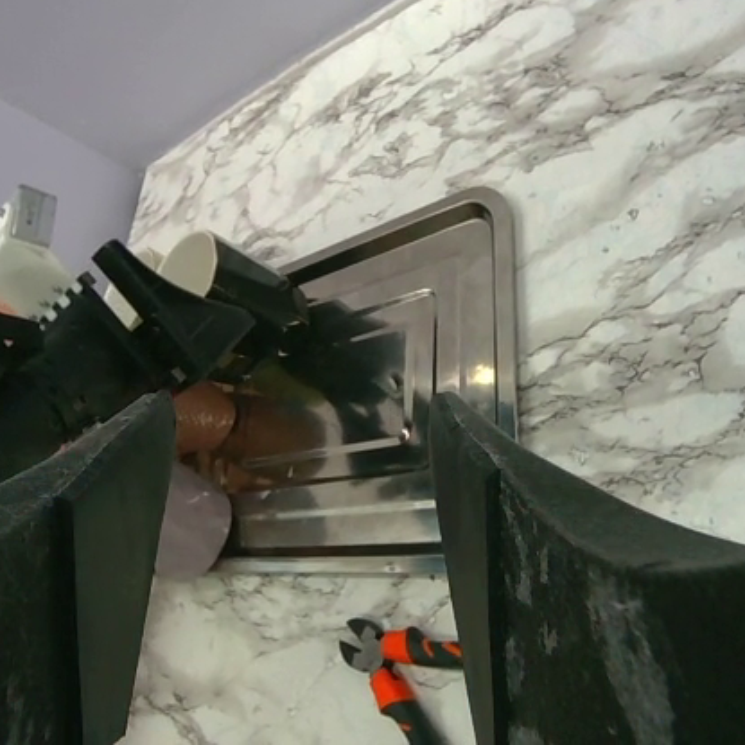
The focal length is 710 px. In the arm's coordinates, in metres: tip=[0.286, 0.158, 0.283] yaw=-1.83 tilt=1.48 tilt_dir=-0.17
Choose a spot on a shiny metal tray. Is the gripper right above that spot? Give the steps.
Shiny metal tray: at (413, 297)
Going straight down, the gripper lands at: (734, 591)
Gap right in the picture ≈ -0.151 m
Gap up in the picture ≈ 0.227 m
Picture right, in the arm's axes = (cos(yaw), sin(yaw)) = (cos(-1.83), sin(-1.83)) = (-0.256, -0.967)
Picture up, in the arm's axes = (-sin(yaw), cos(yaw)) = (0.967, -0.256)
Move = gap right * picture right + gap up * picture up = -0.151 * (-0.256, -0.967) + 0.227 * (0.967, -0.256) = (0.258, 0.088) m
Goal = tip + move = (0.286, 0.158) + (0.258, 0.088) = (0.544, 0.246) m
Length of the move = sqrt(0.258^2 + 0.088^2) = 0.273 m
Lined up (within 0.02 m)? 0.273 >= 0.02, so no
